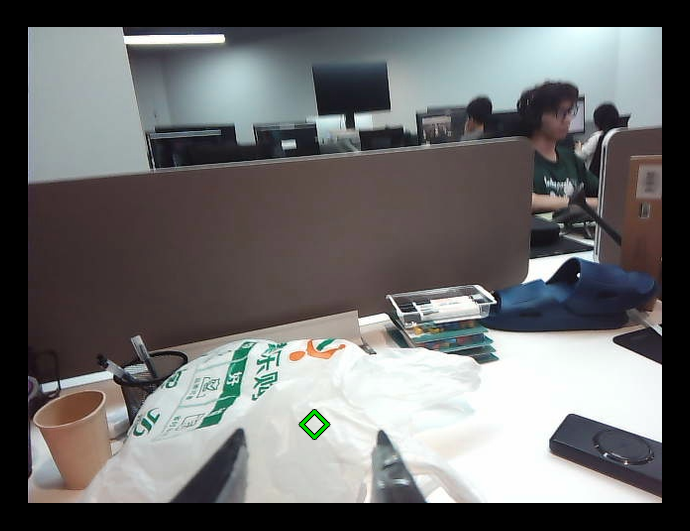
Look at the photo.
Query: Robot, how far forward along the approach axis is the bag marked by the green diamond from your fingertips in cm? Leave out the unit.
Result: 18
